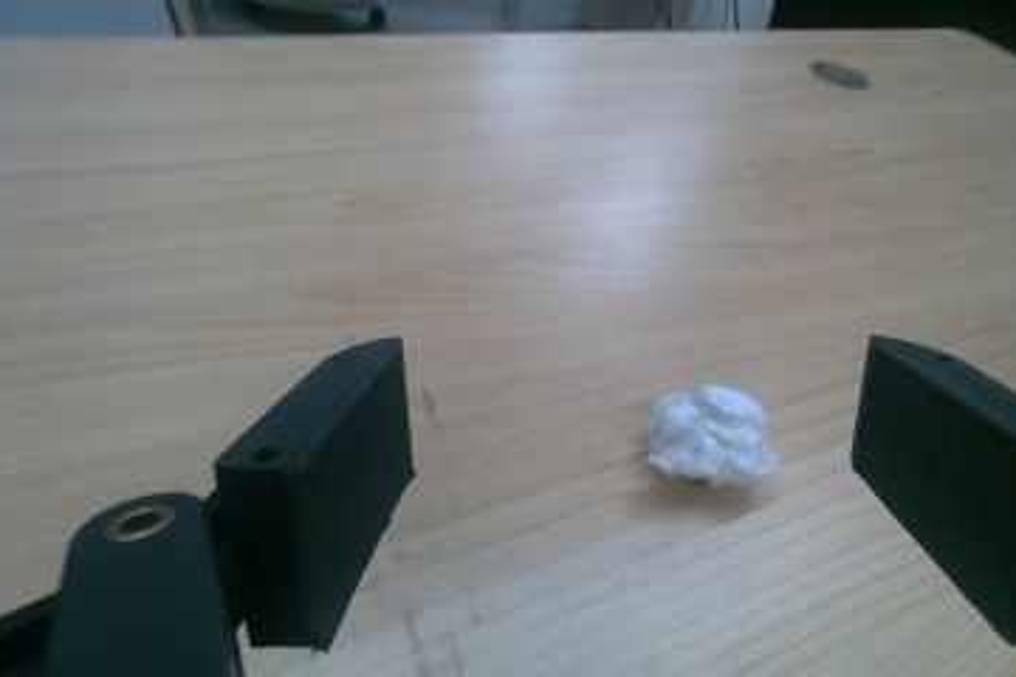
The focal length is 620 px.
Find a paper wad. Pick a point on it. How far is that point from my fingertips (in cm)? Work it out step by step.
Where the fingertips would meet: at (622, 379), depth ≈ 11.4 cm
Paper wad: at (712, 432), depth ≈ 18.3 cm
Ahead = object depth − fingertip depth = 18.3 − 11.4 = 6.9 cm
Right of the fingertips ≈ 3.3 cm
Down from the fingertips ≈ 2.1 cm
Straight-line distance = √(ahead² + right² + down²) = √(6.9² + 3.3² + 2.1²) = 7.9 cm
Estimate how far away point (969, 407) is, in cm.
7.5
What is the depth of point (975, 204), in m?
0.361
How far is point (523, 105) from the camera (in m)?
0.358
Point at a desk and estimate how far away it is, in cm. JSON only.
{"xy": [537, 181], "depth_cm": 30.6}
